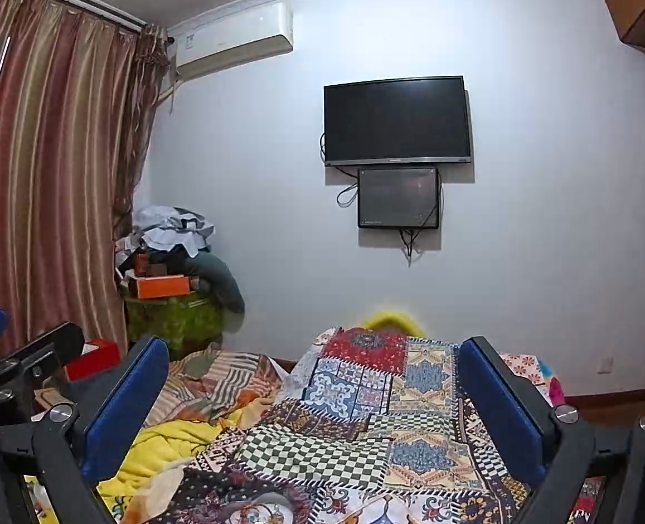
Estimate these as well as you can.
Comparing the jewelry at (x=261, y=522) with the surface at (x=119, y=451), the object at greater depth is the jewelry at (x=261, y=522).
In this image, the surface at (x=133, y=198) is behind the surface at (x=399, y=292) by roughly 0.41 m.
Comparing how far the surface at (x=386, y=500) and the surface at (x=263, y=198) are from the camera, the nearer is the surface at (x=386, y=500).
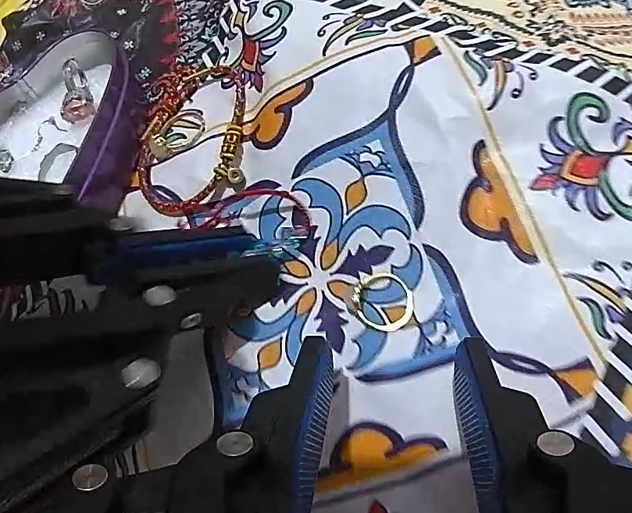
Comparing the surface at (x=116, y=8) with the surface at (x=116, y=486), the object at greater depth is the surface at (x=116, y=8).
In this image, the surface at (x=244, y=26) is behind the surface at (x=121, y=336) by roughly 0.09 m.
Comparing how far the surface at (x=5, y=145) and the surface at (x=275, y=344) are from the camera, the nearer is the surface at (x=275, y=344).
